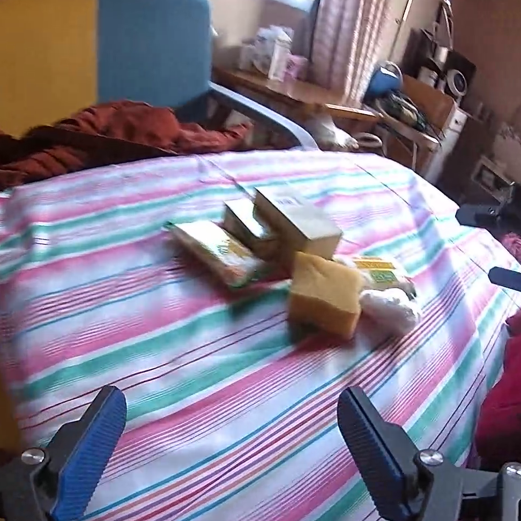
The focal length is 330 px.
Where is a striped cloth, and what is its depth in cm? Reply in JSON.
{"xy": [230, 504], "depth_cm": 17.6}
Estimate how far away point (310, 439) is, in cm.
21.7
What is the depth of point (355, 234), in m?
0.428
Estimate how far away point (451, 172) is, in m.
2.135
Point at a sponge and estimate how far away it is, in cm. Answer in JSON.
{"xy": [325, 288], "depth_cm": 27.9}
